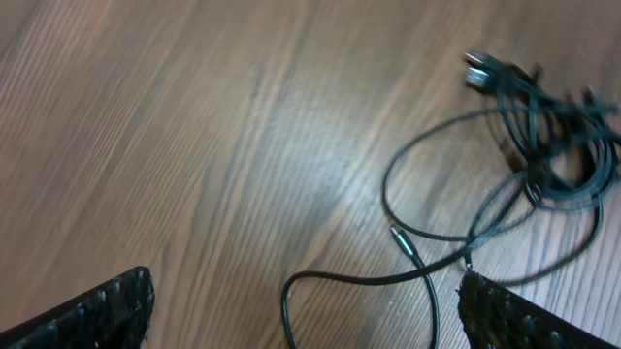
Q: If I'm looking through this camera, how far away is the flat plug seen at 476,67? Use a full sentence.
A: The z-distance from the camera to the flat plug seen at 476,67 is 0.289 m.
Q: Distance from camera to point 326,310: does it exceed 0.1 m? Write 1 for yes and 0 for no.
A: 1
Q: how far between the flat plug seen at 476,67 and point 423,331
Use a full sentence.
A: As the crow flies, the flat plug seen at 476,67 to point 423,331 is 0.239 m.
